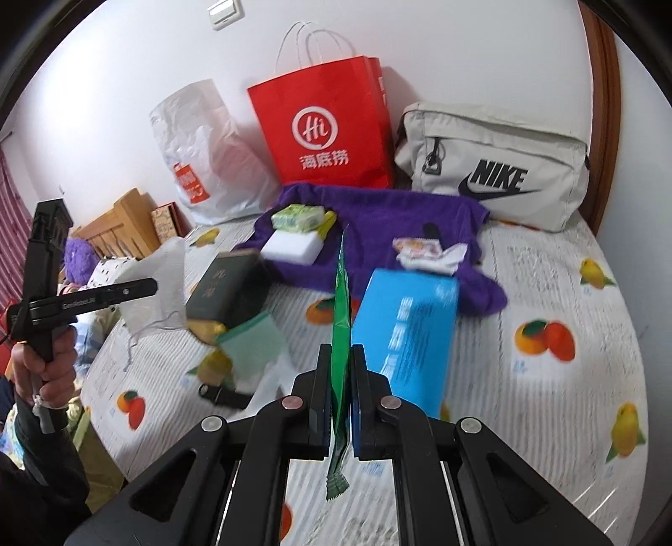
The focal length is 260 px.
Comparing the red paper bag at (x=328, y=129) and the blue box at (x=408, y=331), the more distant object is the red paper bag.
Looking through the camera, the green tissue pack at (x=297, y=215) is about 0.36m away.
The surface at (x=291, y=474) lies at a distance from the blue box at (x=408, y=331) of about 0.17m.
